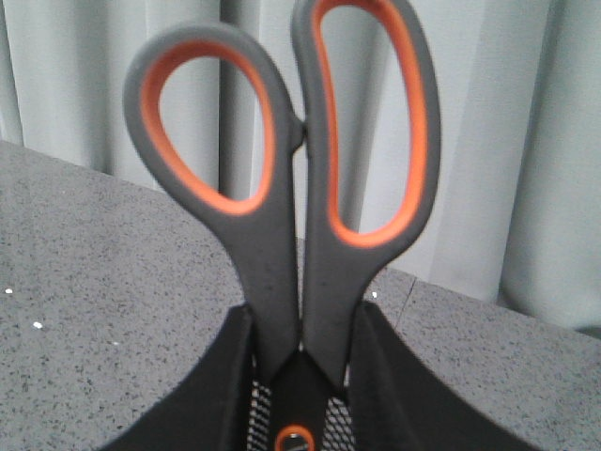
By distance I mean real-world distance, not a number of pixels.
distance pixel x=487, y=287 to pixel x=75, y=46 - 485 mm.
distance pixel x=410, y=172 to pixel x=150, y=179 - 438 mm.
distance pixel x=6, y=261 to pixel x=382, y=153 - 315 mm.
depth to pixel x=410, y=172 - 135 mm.
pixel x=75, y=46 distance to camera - 496 mm.
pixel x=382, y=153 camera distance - 406 mm.
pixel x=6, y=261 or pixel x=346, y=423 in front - Pixel x=346, y=423.
